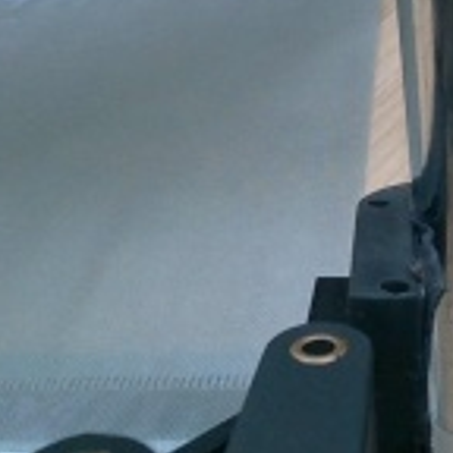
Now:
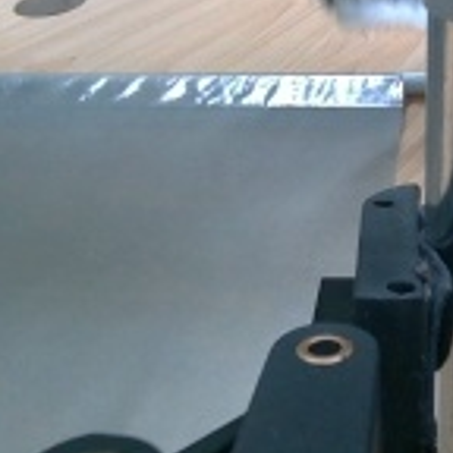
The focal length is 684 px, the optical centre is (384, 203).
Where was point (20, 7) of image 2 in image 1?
out of view
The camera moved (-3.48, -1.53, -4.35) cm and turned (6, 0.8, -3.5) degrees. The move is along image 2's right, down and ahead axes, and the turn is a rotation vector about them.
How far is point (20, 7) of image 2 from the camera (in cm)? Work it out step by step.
Same point in image 1: out of view, so can't triangulate
Depth ≈ 47.7 cm
